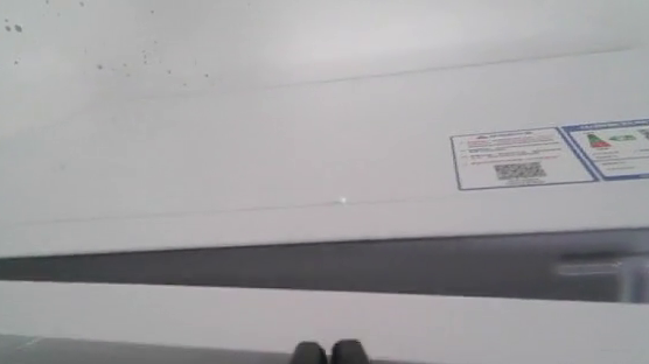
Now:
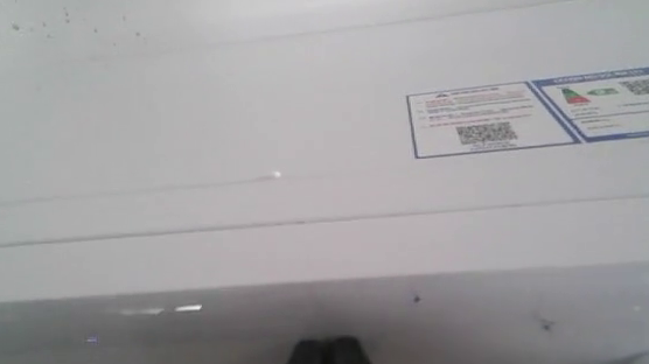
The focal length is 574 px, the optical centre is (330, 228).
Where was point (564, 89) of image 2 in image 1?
[589, 134]
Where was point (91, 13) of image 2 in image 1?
[167, 56]
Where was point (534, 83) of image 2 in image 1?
[563, 128]
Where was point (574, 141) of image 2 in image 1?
[594, 180]
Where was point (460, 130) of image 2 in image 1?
[497, 167]
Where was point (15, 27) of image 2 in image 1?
[99, 67]
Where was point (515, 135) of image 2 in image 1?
[544, 173]
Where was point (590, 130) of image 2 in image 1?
[608, 170]
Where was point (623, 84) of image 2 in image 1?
[641, 132]
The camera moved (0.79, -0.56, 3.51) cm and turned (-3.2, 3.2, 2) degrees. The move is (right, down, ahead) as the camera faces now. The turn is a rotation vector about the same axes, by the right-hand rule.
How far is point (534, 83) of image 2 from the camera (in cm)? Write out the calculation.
Same point in image 1: (563, 128)
Lens distortion: small
Corrected for the turn = (563, 128) rotated by (3.2, -3.2, -2) degrees = (525, 90)
Shift in x = 525 − 534 = -9 px, too small to triangulate
Depth by eye ≈ 21.2 cm
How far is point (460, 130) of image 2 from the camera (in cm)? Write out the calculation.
Same point in image 1: (497, 167)
Lens distortion: small
Corrected for the turn = (497, 167) rotated by (3.2, -3.2, -2) degrees = (461, 130)
Shift in x = 461 − 460 = 1 px, too small to triangulate
Depth by eye ≈ 18.1 cm
